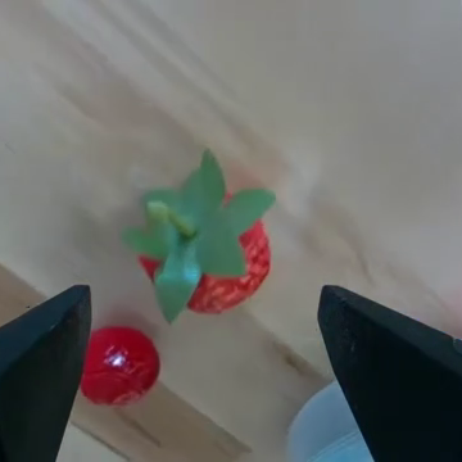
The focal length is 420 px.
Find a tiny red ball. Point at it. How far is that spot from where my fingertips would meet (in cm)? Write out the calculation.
Where the fingertips would meet: at (215, 307), depth: about 11.0 cm
Tiny red ball: at (118, 363), depth: about 12.8 cm
Ahead = object depth - fingertip depth = 12.8 - 11.0 = 1.8 cm
Right of the fingertips: about -2.8 cm
Down from the fingertips: about 2.1 cm
Total distance = sqrt(ahead^2 + right^2 + down^2) = sqrt(1.8^2 + (-2.8)^2 + 2.1^2) = 3.9 cm
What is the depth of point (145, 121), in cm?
10.9
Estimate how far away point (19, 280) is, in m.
0.14
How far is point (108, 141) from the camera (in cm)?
11.3
